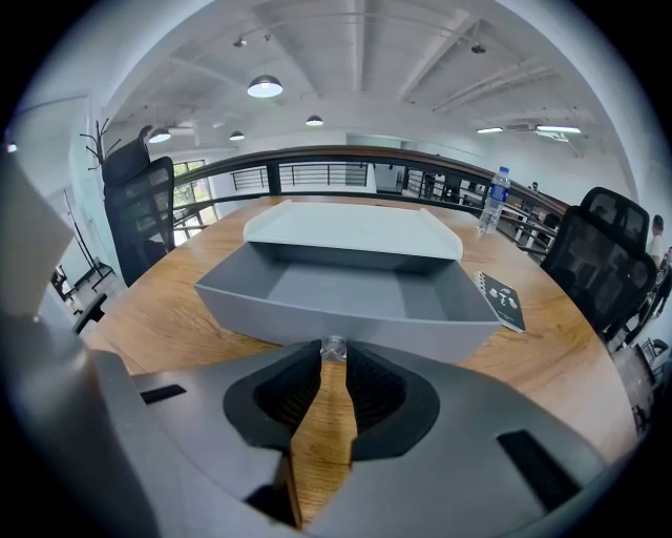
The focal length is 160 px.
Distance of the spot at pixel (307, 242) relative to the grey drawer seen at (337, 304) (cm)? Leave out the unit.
7.1
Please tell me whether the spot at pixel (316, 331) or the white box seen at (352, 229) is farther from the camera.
white box seen at (352, 229)
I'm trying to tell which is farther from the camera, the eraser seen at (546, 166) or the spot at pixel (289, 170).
Not in the image.
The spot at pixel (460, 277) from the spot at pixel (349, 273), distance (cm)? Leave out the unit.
13.0
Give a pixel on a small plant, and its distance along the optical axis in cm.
Small plant not found.
